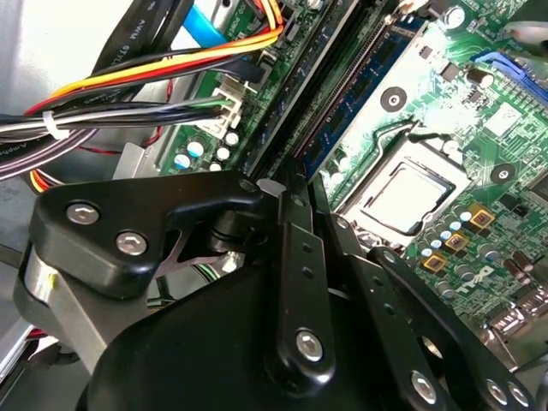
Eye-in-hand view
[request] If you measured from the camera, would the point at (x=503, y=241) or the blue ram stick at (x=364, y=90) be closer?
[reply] blue ram stick at (x=364, y=90)
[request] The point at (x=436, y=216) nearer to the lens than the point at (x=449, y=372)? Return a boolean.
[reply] false
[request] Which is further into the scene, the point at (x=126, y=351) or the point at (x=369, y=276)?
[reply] point at (x=369, y=276)
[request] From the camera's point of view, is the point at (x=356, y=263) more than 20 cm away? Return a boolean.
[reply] false
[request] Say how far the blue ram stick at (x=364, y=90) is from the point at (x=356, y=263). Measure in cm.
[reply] 7.8
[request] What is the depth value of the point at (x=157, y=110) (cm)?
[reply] 11.4
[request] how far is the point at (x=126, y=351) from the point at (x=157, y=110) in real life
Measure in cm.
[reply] 8.1
